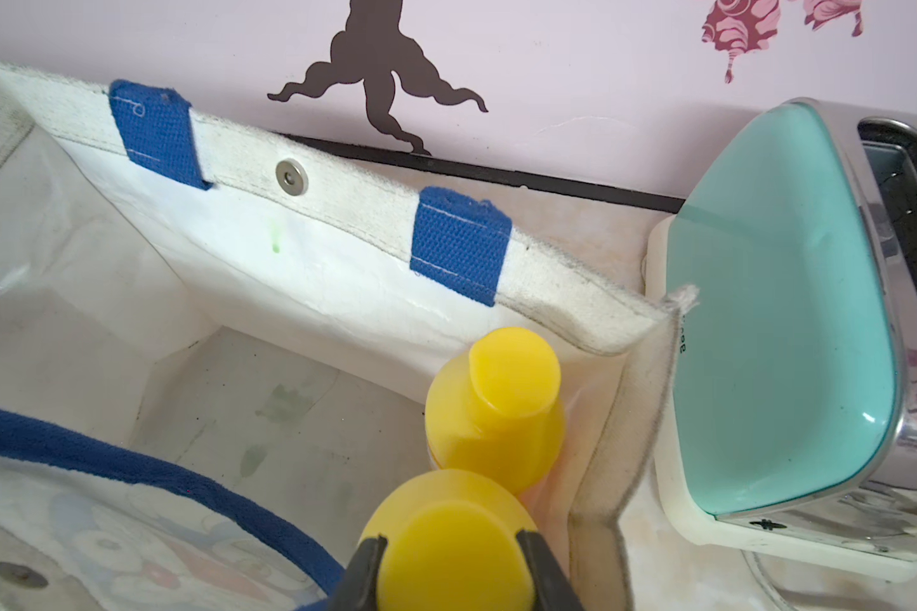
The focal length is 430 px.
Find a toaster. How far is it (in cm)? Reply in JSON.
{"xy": [872, 239], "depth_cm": 21.7}
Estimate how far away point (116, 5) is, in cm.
44.3
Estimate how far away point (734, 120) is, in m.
0.439
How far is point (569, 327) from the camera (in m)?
0.163
